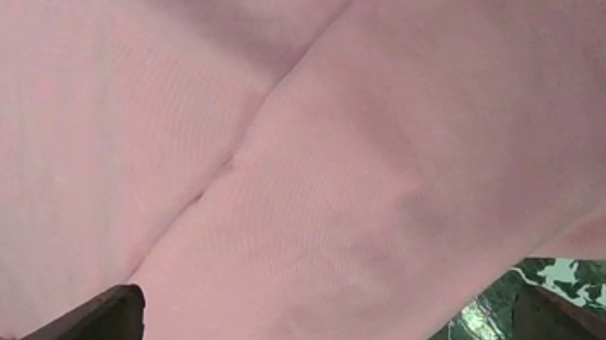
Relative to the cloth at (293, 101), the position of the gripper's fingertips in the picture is lower.
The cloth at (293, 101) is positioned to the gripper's left.
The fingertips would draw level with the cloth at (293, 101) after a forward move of 11 centimetres.
